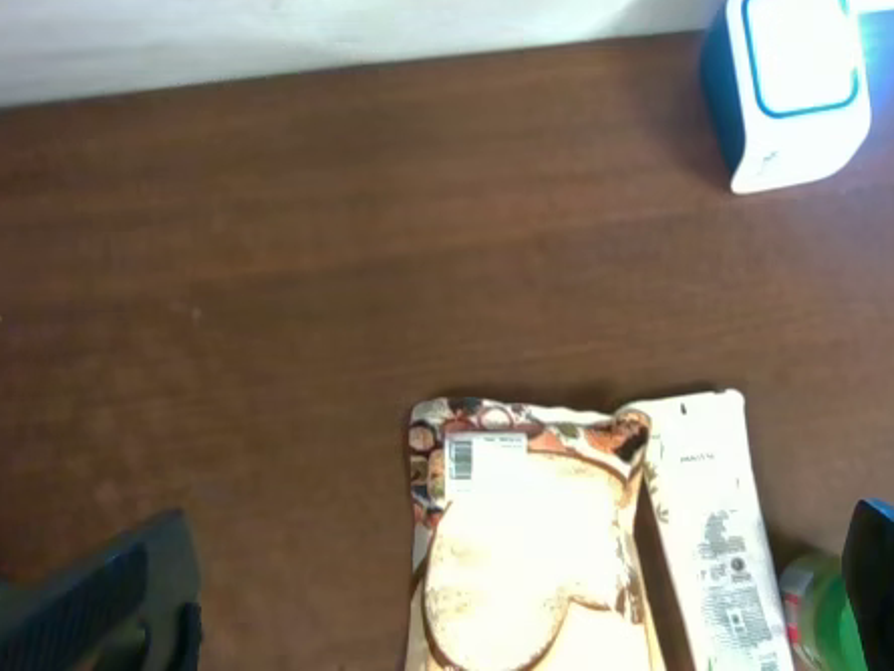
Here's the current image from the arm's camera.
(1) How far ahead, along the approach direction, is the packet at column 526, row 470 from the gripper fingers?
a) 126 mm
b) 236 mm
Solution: b
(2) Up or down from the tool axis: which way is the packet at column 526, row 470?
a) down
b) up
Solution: a
